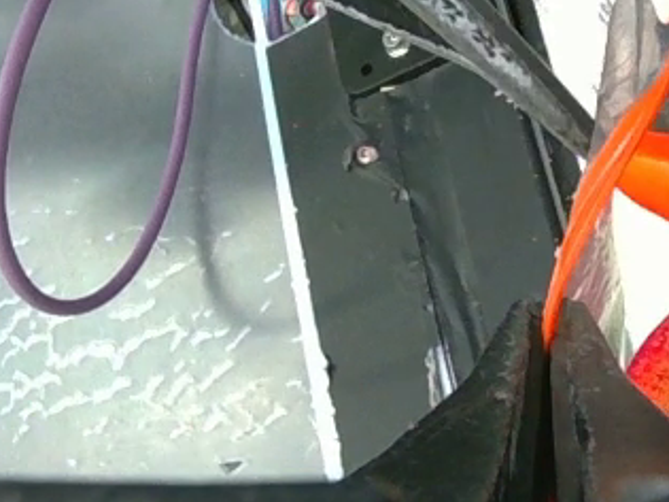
> Say the depth of pixel (x=585, y=54). In centimetres, please.
about 38.5 centimeters
> Say the depth of pixel (x=302, y=237). In centimetres, please.
about 44.6 centimeters
> Say the depth of pixel (x=32, y=201). In centimetres, please.
about 56.1 centimeters
> Say the depth of pixel (x=432, y=171). In centimetres, please.
about 41.5 centimeters
> Say the depth of pixel (x=202, y=386). In centimetres, please.
about 46.3 centimeters
> Say the depth of pixel (x=555, y=39). In centimetres, please.
about 39.4 centimeters
> I want to know how far pixel (x=345, y=452) is from the camera. In centimetres, please.
about 41.0 centimeters
> What's the distance between pixel (x=302, y=237) and pixel (x=202, y=386)? In centimetres, please.
about 8.5 centimeters
